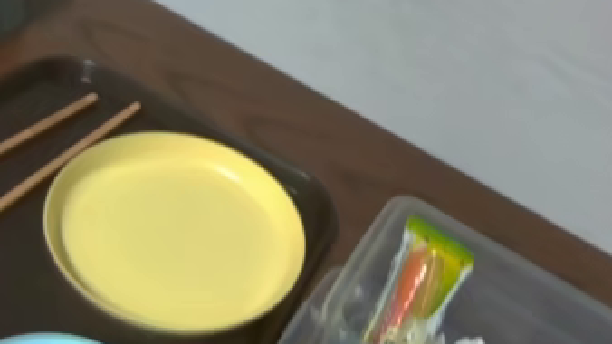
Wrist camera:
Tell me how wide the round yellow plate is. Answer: 18.1 cm.
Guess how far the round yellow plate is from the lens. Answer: 43.3 cm.
